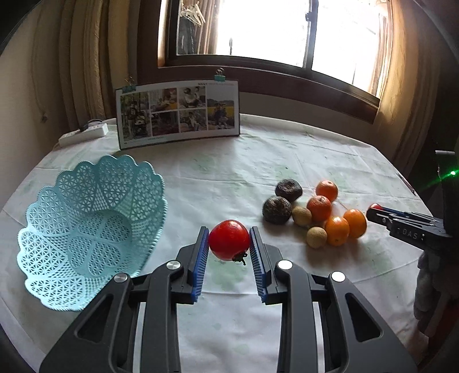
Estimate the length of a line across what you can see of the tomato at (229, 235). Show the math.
Physical span: about 2.8 cm
Edges: (228, 261), (230, 219)
Span in pixels = sqrt((230 - 228)^2 + (261 - 219)^2) = 42 px
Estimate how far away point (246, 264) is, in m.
0.176
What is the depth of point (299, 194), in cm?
24.8
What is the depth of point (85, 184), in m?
0.205
